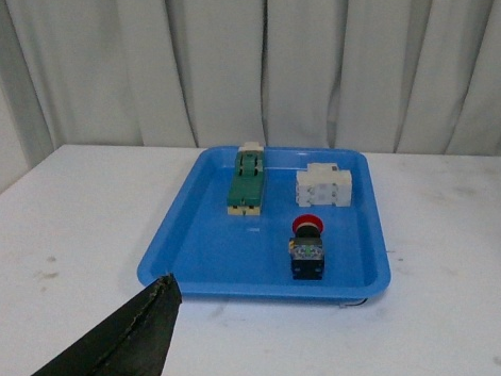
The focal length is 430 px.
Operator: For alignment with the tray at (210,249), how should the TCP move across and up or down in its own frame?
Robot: left: 0.122 m, down: 0.246 m
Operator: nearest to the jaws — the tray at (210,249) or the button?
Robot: button
